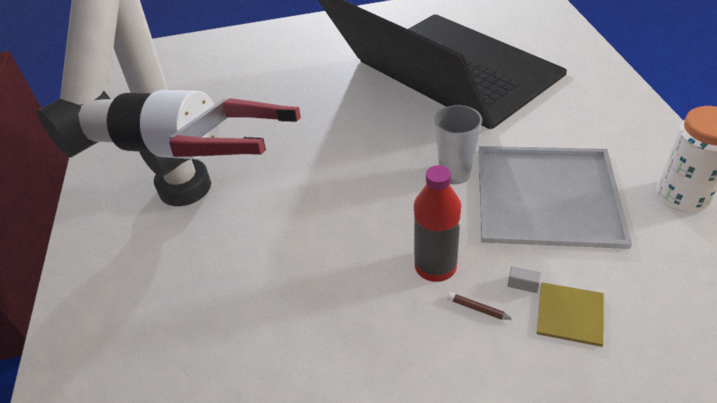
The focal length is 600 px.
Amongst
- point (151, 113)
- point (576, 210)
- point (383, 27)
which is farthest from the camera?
point (383, 27)

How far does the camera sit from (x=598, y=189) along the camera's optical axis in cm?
92.3

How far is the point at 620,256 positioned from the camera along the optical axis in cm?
83.3

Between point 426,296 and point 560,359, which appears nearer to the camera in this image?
point 560,359

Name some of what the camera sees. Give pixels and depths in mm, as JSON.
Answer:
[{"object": "bottle", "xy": [436, 226], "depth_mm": 744}, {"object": "marker", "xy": [478, 306], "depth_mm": 779}, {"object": "tile", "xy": [570, 314], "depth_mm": 765}, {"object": "block", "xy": [524, 279], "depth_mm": 788}]

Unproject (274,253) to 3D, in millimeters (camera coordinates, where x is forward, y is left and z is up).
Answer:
(884, 125, -77)

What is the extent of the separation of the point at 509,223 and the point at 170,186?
0.531 metres

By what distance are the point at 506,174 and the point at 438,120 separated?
0.147 meters

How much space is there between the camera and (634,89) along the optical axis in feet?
3.599

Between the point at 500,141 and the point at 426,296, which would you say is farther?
the point at 500,141

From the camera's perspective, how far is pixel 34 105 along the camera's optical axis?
185.9 centimetres

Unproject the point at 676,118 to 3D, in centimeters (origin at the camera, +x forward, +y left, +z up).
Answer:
(103.1, -55.1, 14.3)

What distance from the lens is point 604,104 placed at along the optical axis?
42.28 inches

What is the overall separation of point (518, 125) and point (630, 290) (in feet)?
1.218

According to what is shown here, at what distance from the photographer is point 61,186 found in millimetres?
1944

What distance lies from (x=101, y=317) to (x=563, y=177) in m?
0.721

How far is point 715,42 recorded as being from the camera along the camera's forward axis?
7.841 feet

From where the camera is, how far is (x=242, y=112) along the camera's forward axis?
0.699 meters
